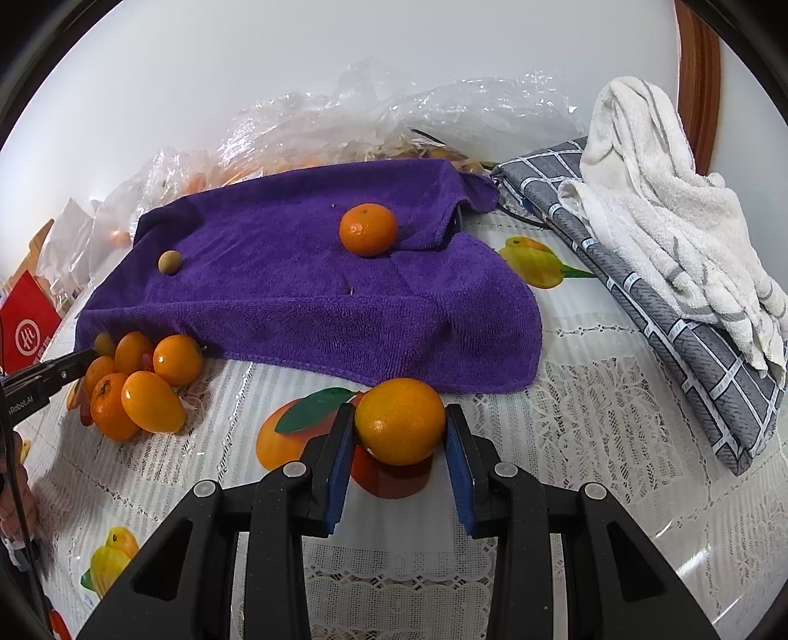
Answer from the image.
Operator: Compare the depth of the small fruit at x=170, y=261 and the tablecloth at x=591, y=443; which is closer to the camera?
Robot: The tablecloth.
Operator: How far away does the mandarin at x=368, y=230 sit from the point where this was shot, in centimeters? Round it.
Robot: Roughly 19cm.
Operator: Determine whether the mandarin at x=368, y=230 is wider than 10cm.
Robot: No.
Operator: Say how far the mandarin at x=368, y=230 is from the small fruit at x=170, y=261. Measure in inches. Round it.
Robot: Roughly 8in.
